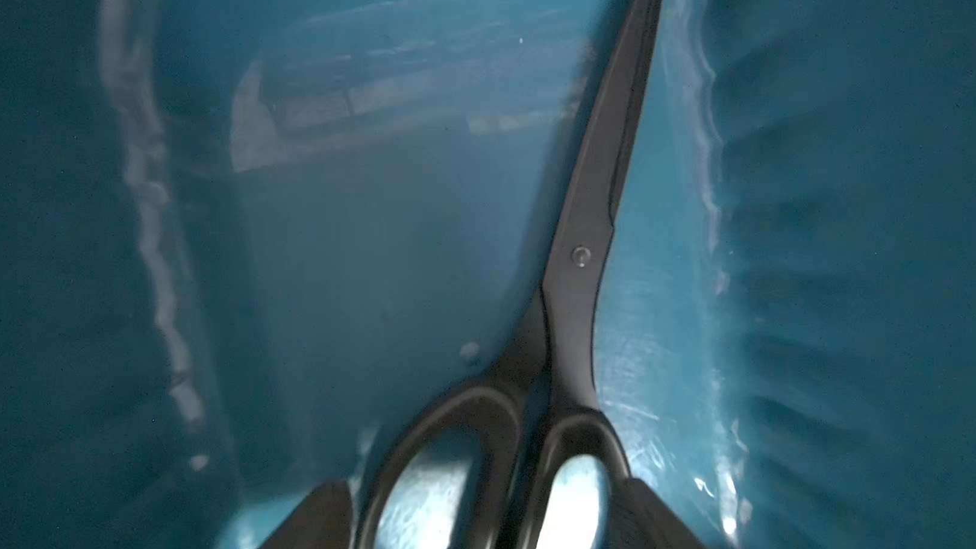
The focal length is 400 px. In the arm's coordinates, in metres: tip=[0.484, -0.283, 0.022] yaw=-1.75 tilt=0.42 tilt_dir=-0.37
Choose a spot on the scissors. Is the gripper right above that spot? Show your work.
Scissors: pixel (573, 288)
Spot straight below the gripper: (488, 469)
Gap right in the image ≈ 0.022 m
Gap up in the image ≈ 0.046 m
Image right, in the arm's axes = (cos(yaw), sin(yaw)) = (cos(-1.75), sin(-1.75)) = (-0.178, -0.984)
Image up, in the arm's axes = (-sin(yaw), cos(yaw)) = (0.984, -0.178)
Move = gap right × image right + gap up × image up = 0.022 × (-0.178, -0.984) + 0.046 × (0.984, -0.178) = (0.041, -0.030) m
Target = tip + move = (0.484, -0.283) + (0.041, -0.030) = (0.525, -0.313) m
Length of the move = √(0.041² + (-0.030)²) = 0.051 m
Lined up (within 0.02 m)? 0.051 ≥ 0.02, so no
